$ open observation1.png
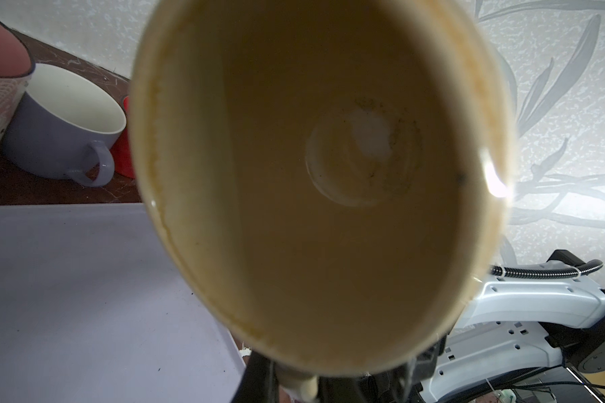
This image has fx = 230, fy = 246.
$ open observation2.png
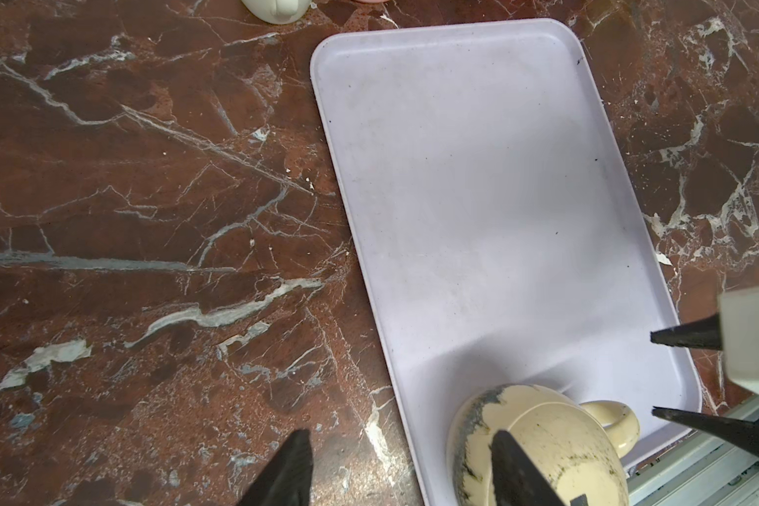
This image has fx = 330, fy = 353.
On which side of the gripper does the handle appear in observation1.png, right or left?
Left
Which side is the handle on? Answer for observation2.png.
Right
